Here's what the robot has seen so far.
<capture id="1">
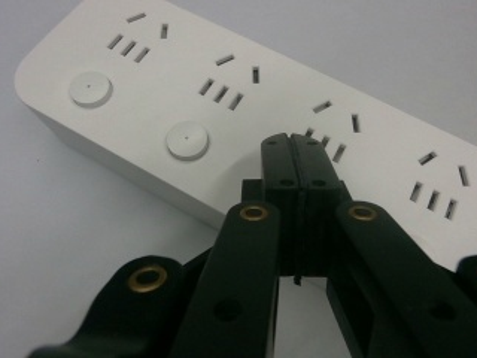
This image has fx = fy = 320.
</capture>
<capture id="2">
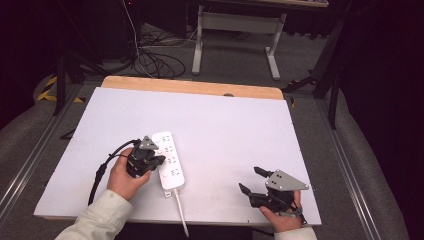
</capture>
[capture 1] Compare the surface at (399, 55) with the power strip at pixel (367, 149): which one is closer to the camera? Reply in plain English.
For the surface at (399, 55) versus the power strip at pixel (367, 149), closer to the camera is the power strip at pixel (367, 149).
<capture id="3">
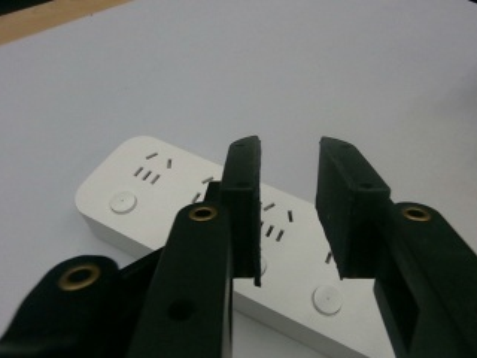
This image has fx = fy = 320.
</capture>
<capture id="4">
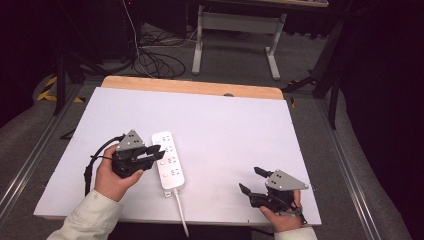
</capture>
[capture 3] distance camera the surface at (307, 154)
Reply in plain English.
The range from the camera to the surface at (307, 154) is 257 mm.
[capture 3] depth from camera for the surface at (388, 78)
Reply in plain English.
The camera sees the surface at (388, 78) at a depth of 314 mm.
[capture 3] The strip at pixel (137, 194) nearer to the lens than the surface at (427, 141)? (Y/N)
Y
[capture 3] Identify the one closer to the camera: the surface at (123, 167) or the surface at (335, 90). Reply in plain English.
Between the surface at (123, 167) and the surface at (335, 90), the one closer to the camera is the surface at (123, 167).
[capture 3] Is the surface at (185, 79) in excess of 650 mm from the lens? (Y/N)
N
